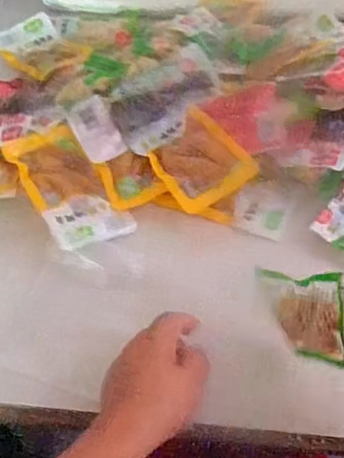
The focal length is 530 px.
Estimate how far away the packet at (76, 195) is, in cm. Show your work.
Edges: (35, 133), (104, 241)
True size ≈ 12.5 cm
Apparent size = √((104 - 35)² + (241 - 133)²) = 128 px
Distance = focal length · true size / apparent size = 530 · 12.5 / 128 = 51.8 cm
